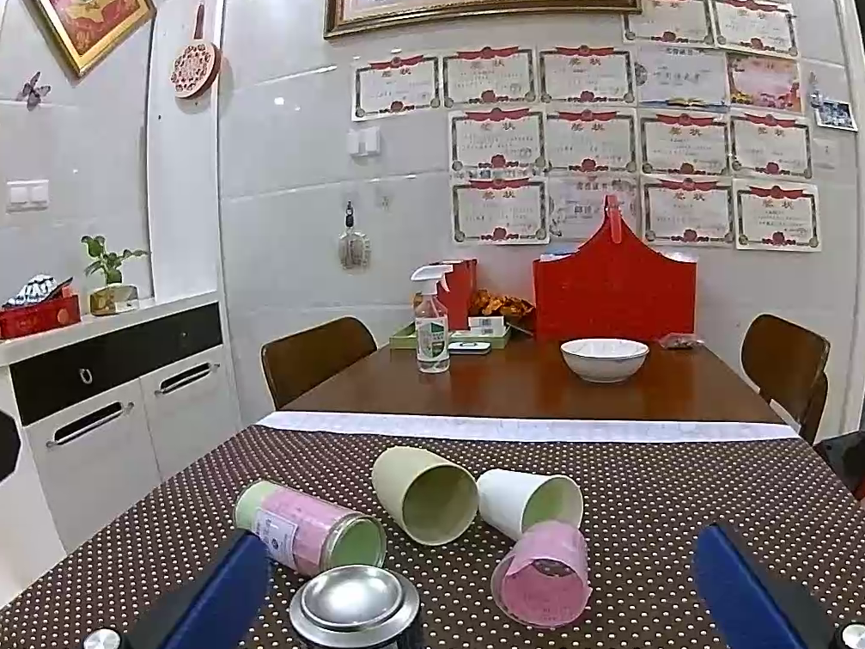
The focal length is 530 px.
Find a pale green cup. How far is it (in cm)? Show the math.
Location: (403, 475)
Edges: (384, 450), (465, 530)
Apparent span = sqrt((465 - 384)**2 + (530 - 450)**2) = 114 px
True span ~ 11.3 cm
Depth = focal length * true span / apparent span = 530 * 11.3 / 114 = 52.5 cm
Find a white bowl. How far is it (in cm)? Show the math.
Location: (599, 359)
Edges: (565, 360), (644, 360)
Apparent span = 644 - 565 = 79 px
True span ~ 14.9 cm
Depth = focal length * true span / apparent span = 530 * 14.9 / 79 = 100.0 cm
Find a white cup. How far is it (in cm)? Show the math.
Location: (513, 499)
Edges: (478, 504), (582, 504)
Apparent span = 582 - 478 = 104 px
True span ~ 9.7 cm
Depth = focal length * true span / apparent span = 530 * 9.7 / 104 = 49.4 cm
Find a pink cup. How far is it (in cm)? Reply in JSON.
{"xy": [542, 584], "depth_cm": 36.1}
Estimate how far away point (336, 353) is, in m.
1.278
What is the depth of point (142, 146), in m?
1.583
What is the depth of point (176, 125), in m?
1.556
